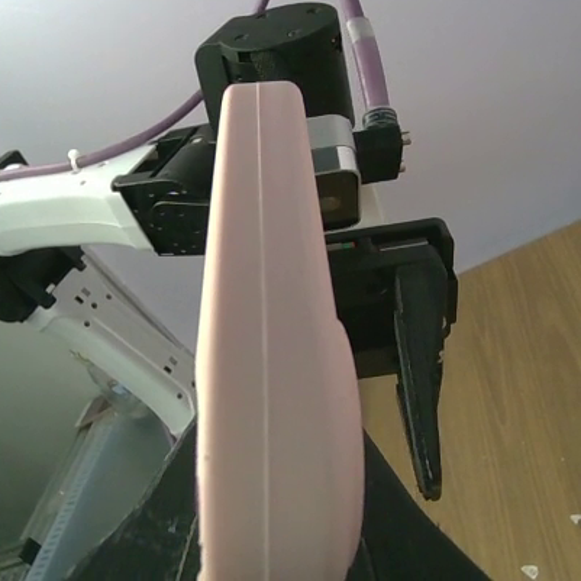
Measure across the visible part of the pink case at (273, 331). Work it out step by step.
True size ≈ 1.7 cm
Endpoints: (201, 333), (344, 331)
Apparent size = sqrt((344 - 201)^2 + (333 - 331)^2) = 143 px
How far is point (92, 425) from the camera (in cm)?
104.3
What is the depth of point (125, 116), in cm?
74.5
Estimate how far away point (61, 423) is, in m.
1.167
